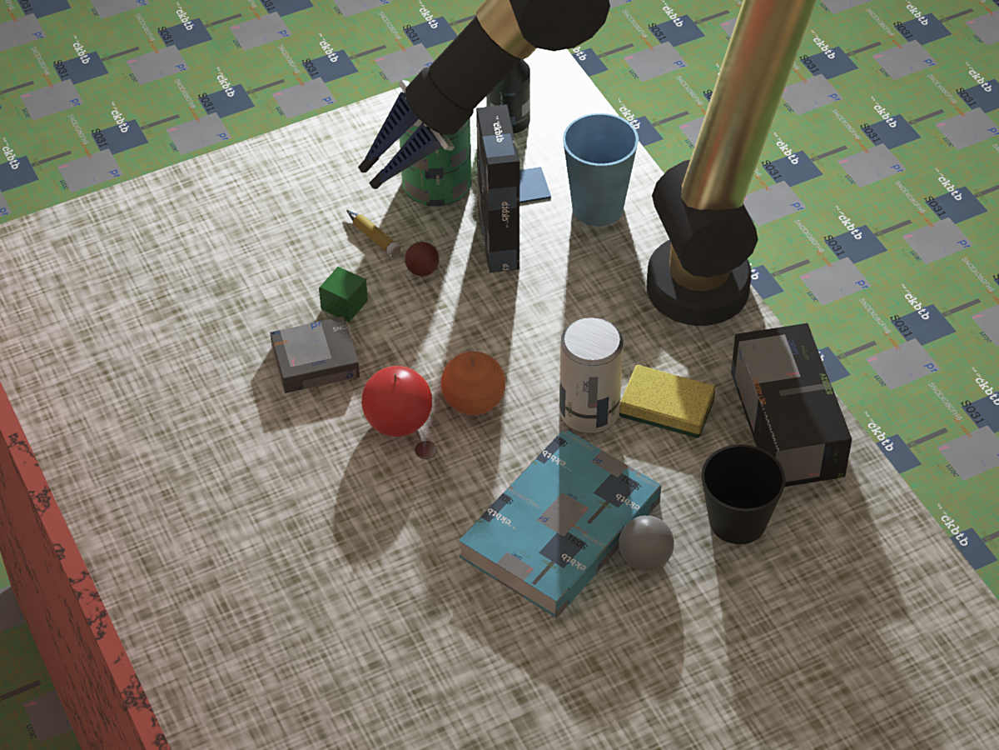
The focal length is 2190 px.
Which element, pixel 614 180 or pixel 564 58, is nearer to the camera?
pixel 614 180

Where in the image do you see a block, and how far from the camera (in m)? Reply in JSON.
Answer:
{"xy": [343, 293], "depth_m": 2.459}

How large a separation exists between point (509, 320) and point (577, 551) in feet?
1.148

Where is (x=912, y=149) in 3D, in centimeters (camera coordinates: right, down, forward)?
(68.7, -37.5, 364.4)

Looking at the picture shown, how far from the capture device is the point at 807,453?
2.290 metres

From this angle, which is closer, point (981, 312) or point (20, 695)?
point (20, 695)

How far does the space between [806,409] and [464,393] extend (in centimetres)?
36.3

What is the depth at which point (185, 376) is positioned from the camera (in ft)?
7.984

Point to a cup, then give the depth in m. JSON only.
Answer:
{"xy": [741, 492], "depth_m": 2.308}

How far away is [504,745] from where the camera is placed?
2.128m

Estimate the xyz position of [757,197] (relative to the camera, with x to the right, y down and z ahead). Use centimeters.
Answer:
(42.0, -28.9, 357.4)

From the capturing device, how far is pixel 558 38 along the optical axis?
2.101 metres

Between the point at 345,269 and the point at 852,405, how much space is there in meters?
1.086

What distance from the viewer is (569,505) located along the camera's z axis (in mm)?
2277

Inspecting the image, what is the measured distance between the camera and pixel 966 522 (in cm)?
315.0

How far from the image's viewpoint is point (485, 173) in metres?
2.433

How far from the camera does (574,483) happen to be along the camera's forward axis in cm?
229.6

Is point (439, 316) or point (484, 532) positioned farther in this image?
point (439, 316)

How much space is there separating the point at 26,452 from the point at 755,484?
2.459 feet
